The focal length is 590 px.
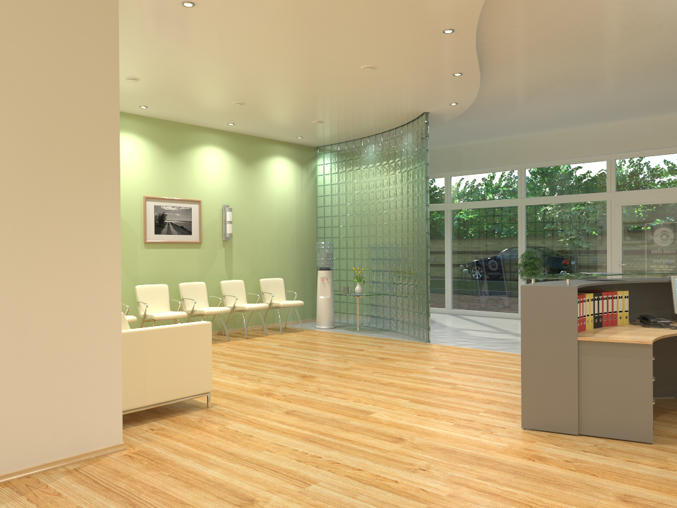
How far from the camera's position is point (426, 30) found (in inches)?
210

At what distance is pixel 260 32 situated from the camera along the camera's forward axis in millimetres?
5375

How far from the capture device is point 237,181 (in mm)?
9881

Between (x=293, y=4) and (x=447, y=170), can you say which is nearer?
(x=293, y=4)

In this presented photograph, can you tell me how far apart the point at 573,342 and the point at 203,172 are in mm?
6726

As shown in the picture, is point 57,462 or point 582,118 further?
point 582,118

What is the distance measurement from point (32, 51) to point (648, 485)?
4432 millimetres

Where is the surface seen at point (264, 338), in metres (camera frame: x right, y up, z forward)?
(-1.15, -1.31, 9.04)

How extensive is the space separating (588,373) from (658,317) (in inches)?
60.5

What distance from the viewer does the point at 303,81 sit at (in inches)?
273

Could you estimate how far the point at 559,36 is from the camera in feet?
19.4

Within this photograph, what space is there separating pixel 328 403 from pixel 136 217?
476 cm

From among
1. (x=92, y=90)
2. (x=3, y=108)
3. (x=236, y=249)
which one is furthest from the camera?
(x=236, y=249)

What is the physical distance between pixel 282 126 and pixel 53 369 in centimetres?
640

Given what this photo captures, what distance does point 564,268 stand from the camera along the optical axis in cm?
1080

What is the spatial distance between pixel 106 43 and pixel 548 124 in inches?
318

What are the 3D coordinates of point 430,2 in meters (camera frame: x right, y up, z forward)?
(0.75, 2.04, 4.75)

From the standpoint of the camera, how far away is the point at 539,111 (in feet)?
30.0

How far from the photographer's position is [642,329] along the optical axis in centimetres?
459

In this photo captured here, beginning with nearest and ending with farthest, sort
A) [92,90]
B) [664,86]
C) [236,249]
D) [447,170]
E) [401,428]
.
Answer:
1. [92,90]
2. [401,428]
3. [664,86]
4. [236,249]
5. [447,170]

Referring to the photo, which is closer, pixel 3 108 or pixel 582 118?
pixel 3 108

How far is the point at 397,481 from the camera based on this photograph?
3406 mm

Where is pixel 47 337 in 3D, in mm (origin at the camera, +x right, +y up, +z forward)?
(-1803, -514, 3630)
